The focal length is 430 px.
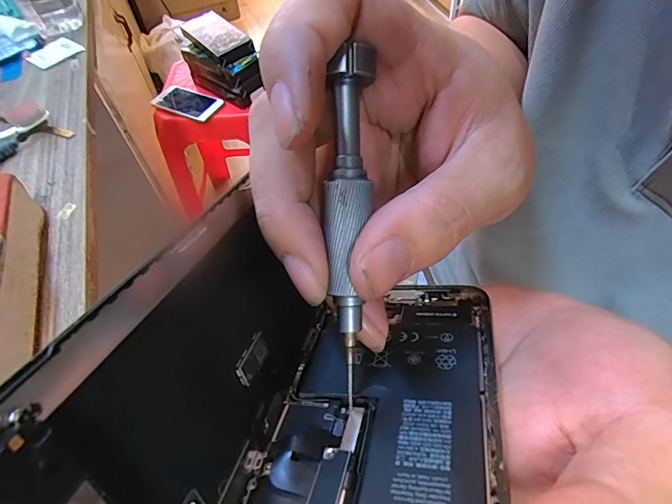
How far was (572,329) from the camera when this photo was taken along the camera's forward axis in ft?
0.473

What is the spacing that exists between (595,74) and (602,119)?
2.4cm

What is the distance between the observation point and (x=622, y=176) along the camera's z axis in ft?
0.772

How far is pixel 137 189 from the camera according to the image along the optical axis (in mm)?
938

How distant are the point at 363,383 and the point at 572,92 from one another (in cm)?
20.2

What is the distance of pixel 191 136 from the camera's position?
923 mm

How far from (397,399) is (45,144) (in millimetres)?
399

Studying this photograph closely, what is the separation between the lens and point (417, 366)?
144 mm

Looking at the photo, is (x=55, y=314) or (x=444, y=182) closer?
(x=444, y=182)

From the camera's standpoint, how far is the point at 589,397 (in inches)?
4.60

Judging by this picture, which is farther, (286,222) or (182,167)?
(182,167)

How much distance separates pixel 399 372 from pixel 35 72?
1.714 feet

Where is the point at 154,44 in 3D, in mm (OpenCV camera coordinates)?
(-657, -753, 1543)

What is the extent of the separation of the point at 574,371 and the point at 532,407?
0.056 feet

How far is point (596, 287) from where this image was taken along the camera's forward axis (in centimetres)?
25.9

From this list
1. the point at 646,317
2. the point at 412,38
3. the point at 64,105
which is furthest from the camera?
the point at 64,105

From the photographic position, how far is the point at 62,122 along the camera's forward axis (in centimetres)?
39.9

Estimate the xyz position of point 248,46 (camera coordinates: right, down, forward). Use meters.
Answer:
(-0.178, -0.419, 0.867)

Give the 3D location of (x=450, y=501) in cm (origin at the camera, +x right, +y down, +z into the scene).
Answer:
(2.8, 6.1, 10.4)

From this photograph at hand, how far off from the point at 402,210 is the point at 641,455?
3.21 inches

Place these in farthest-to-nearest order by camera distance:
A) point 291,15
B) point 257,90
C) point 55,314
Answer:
point 257,90 → point 55,314 → point 291,15

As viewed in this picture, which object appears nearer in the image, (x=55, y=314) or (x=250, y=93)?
(x=55, y=314)

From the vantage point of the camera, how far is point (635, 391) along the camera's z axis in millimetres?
112
